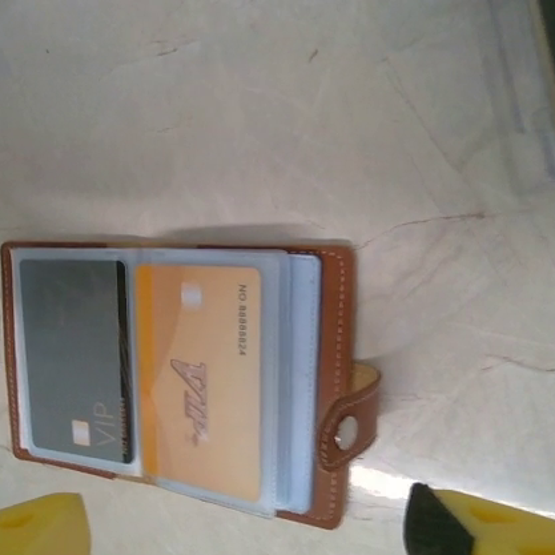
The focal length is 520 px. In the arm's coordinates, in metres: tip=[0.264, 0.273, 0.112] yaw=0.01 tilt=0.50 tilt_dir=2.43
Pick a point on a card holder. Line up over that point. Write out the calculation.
Card holder: pixel (346, 406)
Where the gripper would land: (349, 392)
Error right in the image ≈ 0.000 m
Error up in the image ≈ -0.003 m
Image right, in the arm's axes = (cos(yaw), sin(yaw)) = (cos(0.01), sin(0.01)) = (1.000, 0.010)
Image up, in the arm's axes = (-sin(yaw), cos(yaw)) = (-0.010, 1.000)
Move = error right * image right + error up * image up = 0.000 * (1.000, 0.010) + (-0.003) * (-0.010, 1.000) = (0.000, -0.003) m
New position = tip + move = (0.264, 0.273) + (0.000, -0.003) = (0.264, 0.270) m
Length of the move = sqrt(0.000^2 + (-0.003)^2) = 0.003 m
Lined up before moving (within 0.02 m)? 0.003 < 0.02, so yes
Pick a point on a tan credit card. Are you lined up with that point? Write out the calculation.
Tan credit card: pixel (198, 313)
Where the gripper would land: (349, 392)
Error right in the image ≈ -0.055 m
Error up in the image ≈ 0.026 m
Image right, in the arm's axes = (cos(yaw), sin(yaw)) = (cos(0.01), sin(0.01)) = (1.000, 0.010)
Image up, in the arm's axes = (-sin(yaw), cos(yaw)) = (-0.010, 1.000)
Move = error right * image right + error up * image up = -0.055 * (1.000, 0.010) + 0.026 * (-0.010, 1.000) = (-0.055, 0.025) m
New position = tip + move = (0.264, 0.273) + (-0.055, 0.025) = (0.209, 0.298) m
Length of the move = sqrt((-0.055)^2 + 0.025^2) = 0.060 m
Lined up (within 0.02 m)? 0.060 >= 0.02, so no
